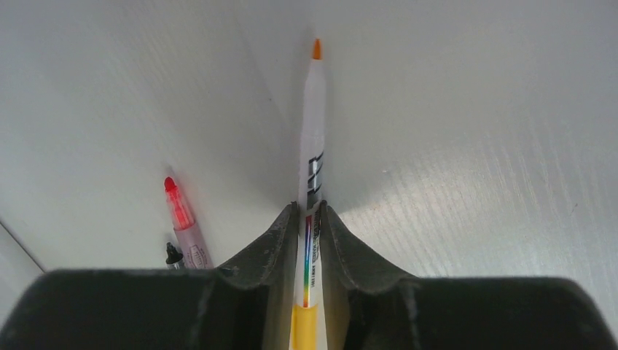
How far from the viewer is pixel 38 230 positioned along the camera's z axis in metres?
0.175

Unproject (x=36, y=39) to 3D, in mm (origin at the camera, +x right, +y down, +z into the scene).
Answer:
(-117, -58, 132)

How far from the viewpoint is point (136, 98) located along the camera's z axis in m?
0.138

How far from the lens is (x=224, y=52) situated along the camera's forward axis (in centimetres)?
12.7

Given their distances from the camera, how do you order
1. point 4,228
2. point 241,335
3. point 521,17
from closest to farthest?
point 241,335
point 521,17
point 4,228

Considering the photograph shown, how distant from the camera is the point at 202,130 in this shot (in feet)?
0.463

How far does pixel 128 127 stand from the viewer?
0.473 feet

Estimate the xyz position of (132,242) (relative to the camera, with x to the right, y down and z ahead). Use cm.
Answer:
(-9.9, 3.7, 17.2)

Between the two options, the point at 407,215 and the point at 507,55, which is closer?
the point at 507,55

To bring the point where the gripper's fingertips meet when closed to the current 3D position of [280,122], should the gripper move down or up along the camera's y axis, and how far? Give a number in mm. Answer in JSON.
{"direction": "up", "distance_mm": 39}

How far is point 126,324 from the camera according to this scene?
0.031 metres

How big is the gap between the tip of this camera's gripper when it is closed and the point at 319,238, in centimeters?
1.6

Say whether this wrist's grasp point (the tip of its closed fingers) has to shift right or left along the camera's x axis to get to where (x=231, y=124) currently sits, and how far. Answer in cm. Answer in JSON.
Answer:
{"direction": "left", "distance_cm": 3.4}

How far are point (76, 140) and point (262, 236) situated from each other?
0.374 feet

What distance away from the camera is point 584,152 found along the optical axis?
0.129m

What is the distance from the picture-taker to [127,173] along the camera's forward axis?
0.506 feet

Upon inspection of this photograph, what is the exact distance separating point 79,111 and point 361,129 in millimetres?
129

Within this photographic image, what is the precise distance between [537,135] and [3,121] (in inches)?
9.52

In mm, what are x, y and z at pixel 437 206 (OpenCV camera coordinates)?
(58, 15, 145)

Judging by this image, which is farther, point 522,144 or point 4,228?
point 4,228

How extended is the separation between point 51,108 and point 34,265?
103mm

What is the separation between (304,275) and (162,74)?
4.49 inches

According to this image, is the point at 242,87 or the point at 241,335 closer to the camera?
the point at 241,335

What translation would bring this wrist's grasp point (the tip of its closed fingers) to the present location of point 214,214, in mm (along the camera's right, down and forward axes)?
(-47, 3, 9)

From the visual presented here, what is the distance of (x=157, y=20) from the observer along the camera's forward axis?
0.124 meters

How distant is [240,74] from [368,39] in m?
0.053

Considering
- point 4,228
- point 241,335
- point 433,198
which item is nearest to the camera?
point 241,335
